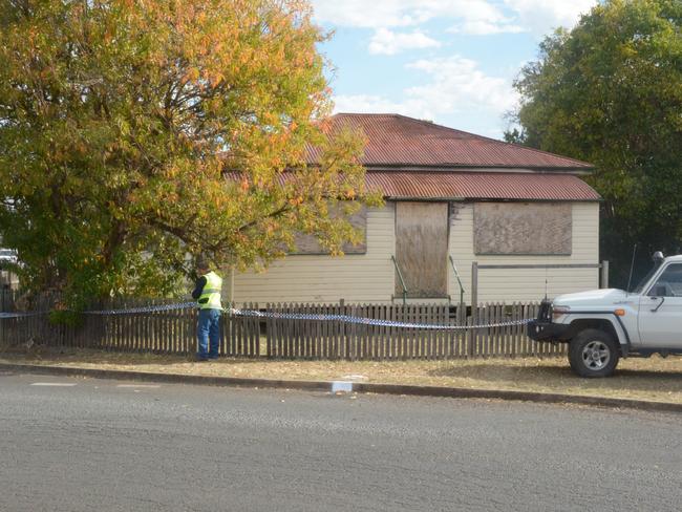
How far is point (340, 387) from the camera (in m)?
12.43
